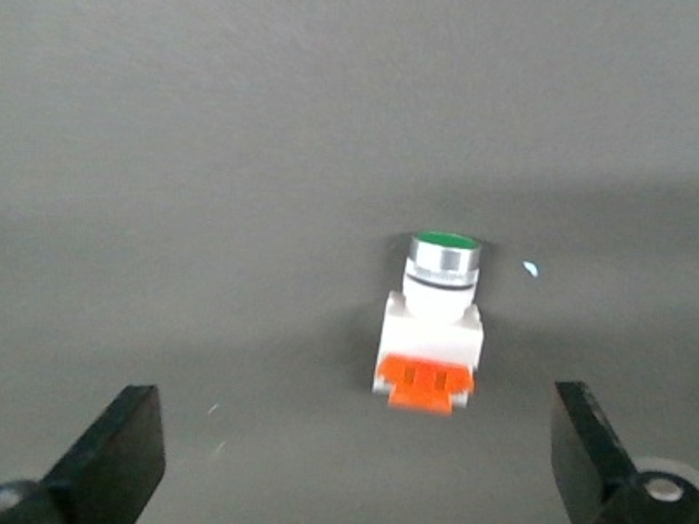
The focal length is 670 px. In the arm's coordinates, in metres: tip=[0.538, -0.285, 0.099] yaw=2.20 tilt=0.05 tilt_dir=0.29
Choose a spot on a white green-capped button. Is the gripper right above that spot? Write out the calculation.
White green-capped button: pixel (431, 324)
Going straight down, the gripper lands at: (379, 298)
Gap right in the image ≈ 0.020 m
Gap up in the image ≈ -0.003 m
Image right, in the arm's axes = (cos(yaw), sin(yaw)) = (cos(2.20), sin(2.20)) = (-0.589, 0.808)
Image up, in the arm's axes = (-sin(yaw), cos(yaw)) = (-0.808, -0.589)
Move = gap right × image right + gap up × image up = 0.020 × (-0.589, 0.808) + (-0.003) × (-0.808, -0.589) = (-0.009, 0.018) m
New position = tip + move = (0.538, -0.285) + (-0.009, 0.018) = (0.529, -0.267) m
Distance to move = √((-0.009)² + 0.018²) = 0.02012 m
Lined up (within 0.02 m)? 0.02012 ≥ 0.02, so no
